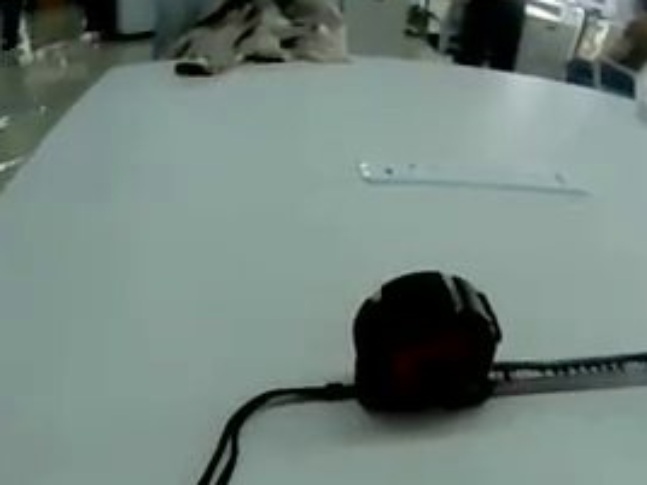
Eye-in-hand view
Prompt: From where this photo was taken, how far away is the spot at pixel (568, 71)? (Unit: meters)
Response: 3.039 m

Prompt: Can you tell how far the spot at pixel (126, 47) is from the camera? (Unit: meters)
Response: 4.610 m

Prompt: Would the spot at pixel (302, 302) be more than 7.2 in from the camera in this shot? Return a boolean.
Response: true

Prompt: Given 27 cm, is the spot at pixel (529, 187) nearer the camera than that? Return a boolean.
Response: false

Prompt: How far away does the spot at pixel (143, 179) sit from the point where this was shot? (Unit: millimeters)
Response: 562 mm

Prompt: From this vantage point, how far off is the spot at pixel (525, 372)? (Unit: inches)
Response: 13.0 in

